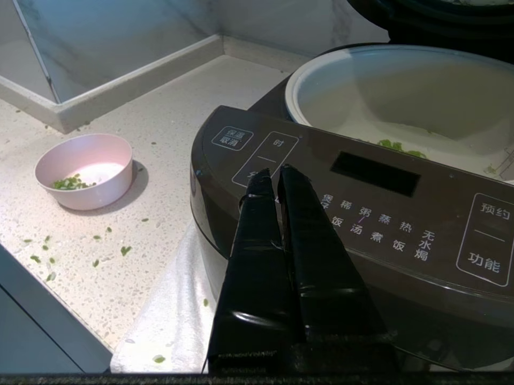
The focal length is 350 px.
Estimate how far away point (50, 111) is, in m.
0.548
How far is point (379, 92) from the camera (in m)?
0.396
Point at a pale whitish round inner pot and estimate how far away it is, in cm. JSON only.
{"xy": [472, 111], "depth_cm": 36.7}
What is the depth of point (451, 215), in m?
0.152
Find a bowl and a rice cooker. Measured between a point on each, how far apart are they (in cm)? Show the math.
Bowl: at (93, 155), depth ≈ 48.9 cm
Rice cooker: at (436, 135), depth ≈ 40.5 cm
Gap in the image plane ≈ 44.4 cm
Depth gap = 48.9 − 40.5 = 8.4 cm
Total distance = √(gap in the image plane² + depth gap²) = √(44.4² + 8.4²) = 45.2 cm
